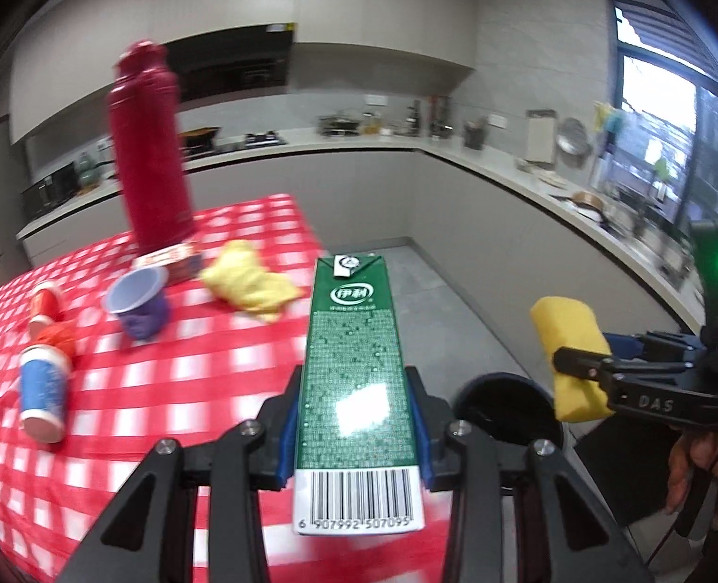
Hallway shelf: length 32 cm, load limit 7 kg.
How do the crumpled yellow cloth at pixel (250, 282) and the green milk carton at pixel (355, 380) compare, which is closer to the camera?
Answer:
The green milk carton.
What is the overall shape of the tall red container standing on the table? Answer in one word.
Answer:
Cylindrical
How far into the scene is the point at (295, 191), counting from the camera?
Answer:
165.1 cm.
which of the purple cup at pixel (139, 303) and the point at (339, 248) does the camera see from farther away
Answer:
The point at (339, 248).
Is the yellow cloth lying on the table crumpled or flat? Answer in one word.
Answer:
Crumpled
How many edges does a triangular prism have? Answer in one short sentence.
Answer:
A triangular prism has nine edges.
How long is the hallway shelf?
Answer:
The hallway shelf is 32 cm long.
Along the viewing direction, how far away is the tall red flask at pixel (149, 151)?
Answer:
30.5 cm.
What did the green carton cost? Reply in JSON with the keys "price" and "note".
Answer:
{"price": null, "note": "The price can't be told from the photo."}
